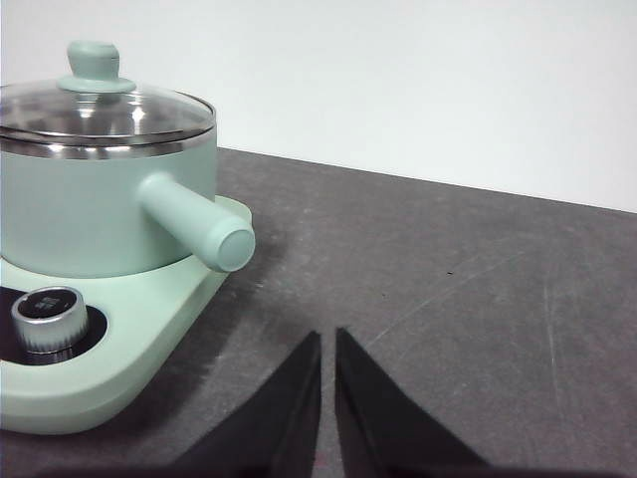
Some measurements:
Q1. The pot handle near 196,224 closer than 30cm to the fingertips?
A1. Yes.

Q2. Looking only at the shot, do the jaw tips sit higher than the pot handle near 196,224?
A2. No.

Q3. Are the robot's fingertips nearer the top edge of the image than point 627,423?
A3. Yes.

